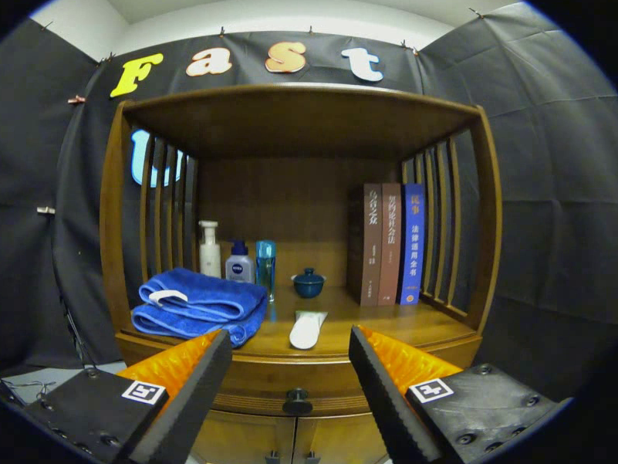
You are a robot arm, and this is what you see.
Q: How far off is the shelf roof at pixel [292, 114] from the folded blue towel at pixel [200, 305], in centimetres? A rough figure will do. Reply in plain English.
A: That's roughly 34 centimeters.
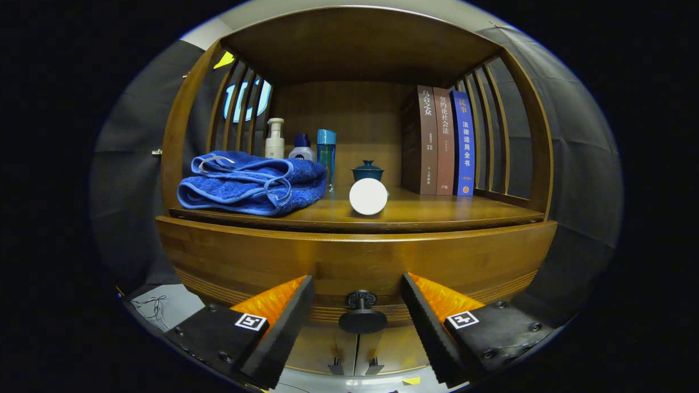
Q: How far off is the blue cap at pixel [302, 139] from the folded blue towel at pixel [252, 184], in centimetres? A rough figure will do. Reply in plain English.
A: That's roughly 24 centimeters.
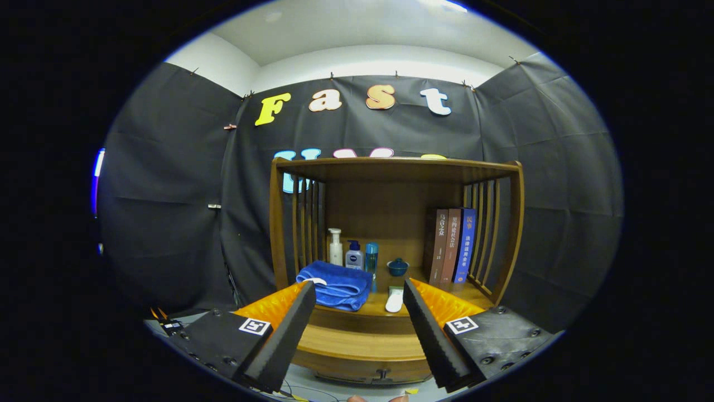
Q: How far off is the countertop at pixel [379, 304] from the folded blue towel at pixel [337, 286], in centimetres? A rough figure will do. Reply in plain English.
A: That's roughly 12 centimeters.
